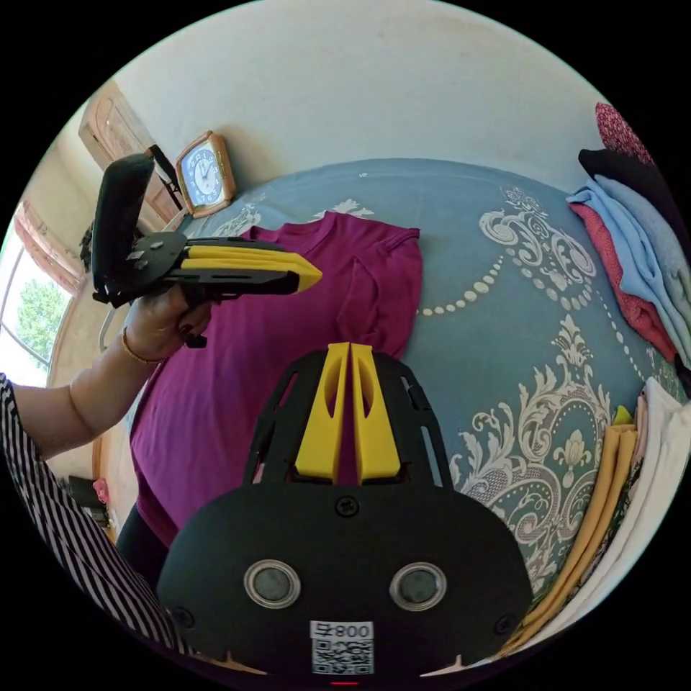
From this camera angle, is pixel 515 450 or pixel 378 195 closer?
pixel 515 450

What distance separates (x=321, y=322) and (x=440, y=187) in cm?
43.9

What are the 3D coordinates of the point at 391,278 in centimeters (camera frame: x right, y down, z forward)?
(6.1, -10.4, 27.5)

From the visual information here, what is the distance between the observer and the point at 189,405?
295 millimetres

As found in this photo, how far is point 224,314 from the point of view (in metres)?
0.353

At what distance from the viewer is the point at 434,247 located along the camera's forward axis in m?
0.291

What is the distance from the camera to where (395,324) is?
247mm

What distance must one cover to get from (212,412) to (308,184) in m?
0.689

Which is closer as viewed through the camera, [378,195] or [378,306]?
[378,306]

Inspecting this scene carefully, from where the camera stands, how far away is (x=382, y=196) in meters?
0.384

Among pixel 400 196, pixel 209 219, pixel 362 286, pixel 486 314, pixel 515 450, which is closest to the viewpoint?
pixel 515 450

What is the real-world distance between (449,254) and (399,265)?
0.090 m

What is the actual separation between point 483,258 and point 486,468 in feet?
0.974

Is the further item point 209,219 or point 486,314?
point 209,219

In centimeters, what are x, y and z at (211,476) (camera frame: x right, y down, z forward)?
(-20.9, 19.2, 23.0)

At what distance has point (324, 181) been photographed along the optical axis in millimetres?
495

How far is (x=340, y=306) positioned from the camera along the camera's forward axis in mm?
286

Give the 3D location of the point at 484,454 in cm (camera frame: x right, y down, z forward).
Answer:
(14.3, 10.9, 16.8)

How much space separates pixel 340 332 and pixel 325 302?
5.9cm

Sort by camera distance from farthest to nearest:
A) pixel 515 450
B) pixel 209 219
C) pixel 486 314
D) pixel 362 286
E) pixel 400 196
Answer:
1. pixel 209 219
2. pixel 400 196
3. pixel 362 286
4. pixel 486 314
5. pixel 515 450

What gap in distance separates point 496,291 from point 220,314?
0.485 m

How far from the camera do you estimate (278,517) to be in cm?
4.1

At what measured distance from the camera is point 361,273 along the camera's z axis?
0.967ft
